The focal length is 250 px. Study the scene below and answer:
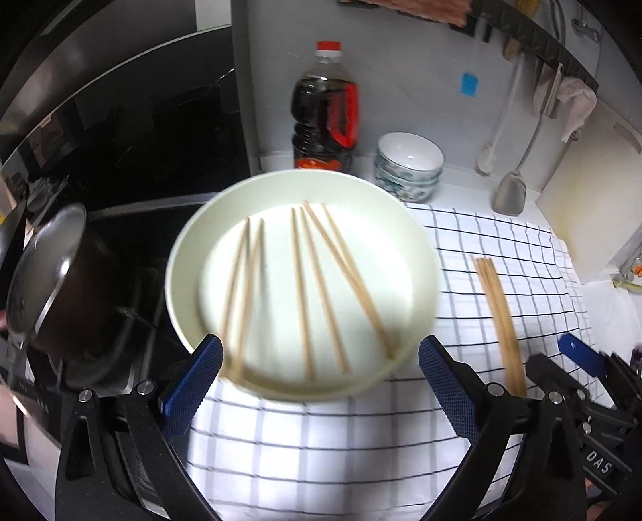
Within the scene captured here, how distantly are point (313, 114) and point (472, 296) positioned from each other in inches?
13.23

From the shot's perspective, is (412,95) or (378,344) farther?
(412,95)

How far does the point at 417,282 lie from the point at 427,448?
19.5 cm

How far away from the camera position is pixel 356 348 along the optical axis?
0.243 metres

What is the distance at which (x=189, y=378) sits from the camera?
0.244ft

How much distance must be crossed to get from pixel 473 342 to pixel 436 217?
0.213 metres

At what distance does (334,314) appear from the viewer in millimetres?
264

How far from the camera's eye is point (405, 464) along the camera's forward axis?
0.184m

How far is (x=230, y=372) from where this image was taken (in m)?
0.215

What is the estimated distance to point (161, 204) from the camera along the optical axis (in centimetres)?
39.8

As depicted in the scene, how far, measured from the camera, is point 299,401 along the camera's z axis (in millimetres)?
159

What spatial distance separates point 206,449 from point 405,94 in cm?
56.6

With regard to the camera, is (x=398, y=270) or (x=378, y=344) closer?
(x=378, y=344)

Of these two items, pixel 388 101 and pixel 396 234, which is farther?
pixel 388 101

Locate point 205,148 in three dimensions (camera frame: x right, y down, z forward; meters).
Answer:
(-0.181, -0.188, 0.324)

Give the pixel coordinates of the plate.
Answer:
(417,257)

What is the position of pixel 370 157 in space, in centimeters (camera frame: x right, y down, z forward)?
(9.3, -20.8, 42.5)

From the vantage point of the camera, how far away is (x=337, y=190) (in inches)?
13.15
